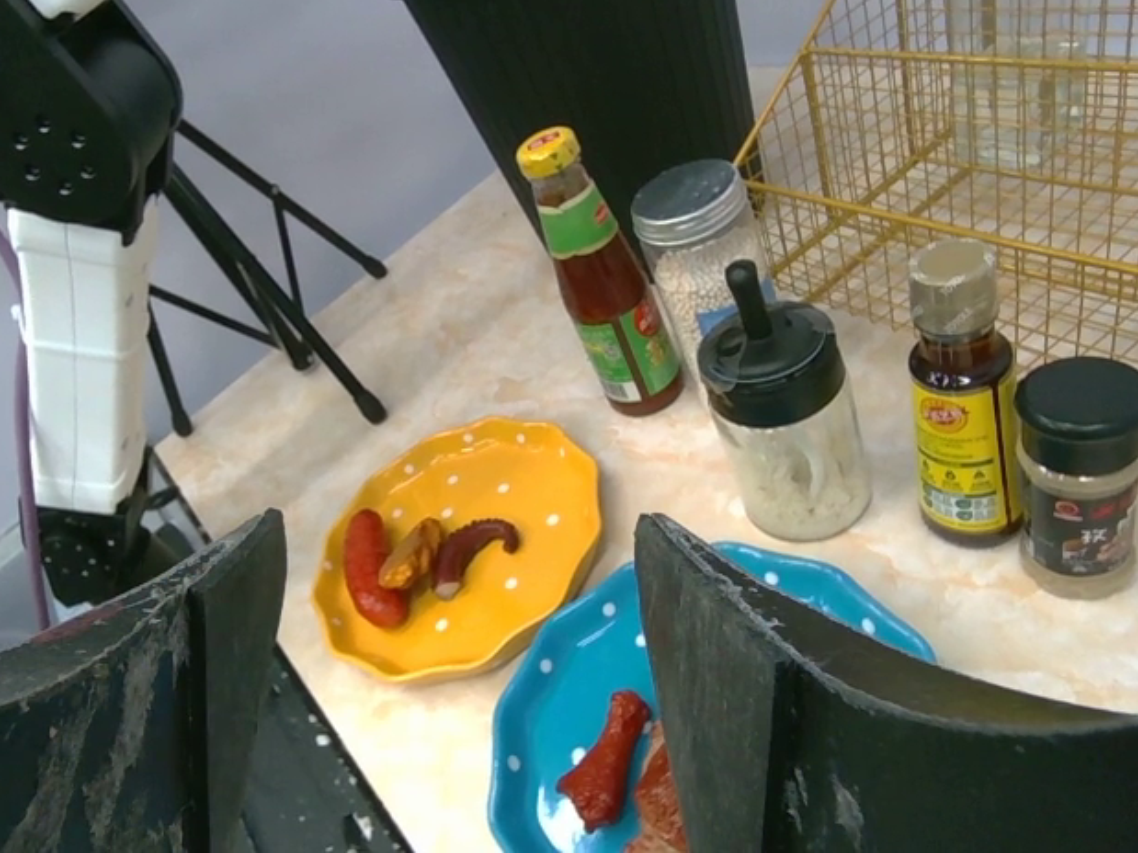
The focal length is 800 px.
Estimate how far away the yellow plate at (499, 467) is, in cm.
48.8
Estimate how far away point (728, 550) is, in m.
0.40
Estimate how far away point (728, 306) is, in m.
0.42
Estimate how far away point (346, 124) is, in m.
0.85
